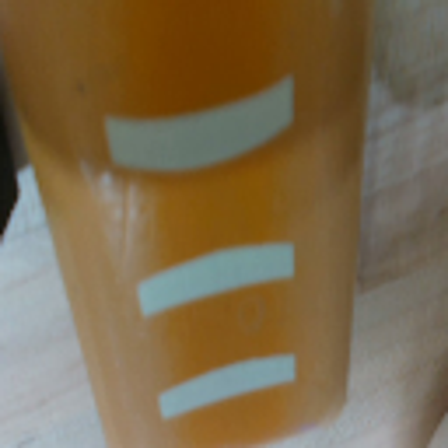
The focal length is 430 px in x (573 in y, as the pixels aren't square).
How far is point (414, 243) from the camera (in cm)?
10.1
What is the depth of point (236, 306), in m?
0.068
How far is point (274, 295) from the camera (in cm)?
6.5
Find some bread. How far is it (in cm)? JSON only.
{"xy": [218, 229], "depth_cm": 5.9}
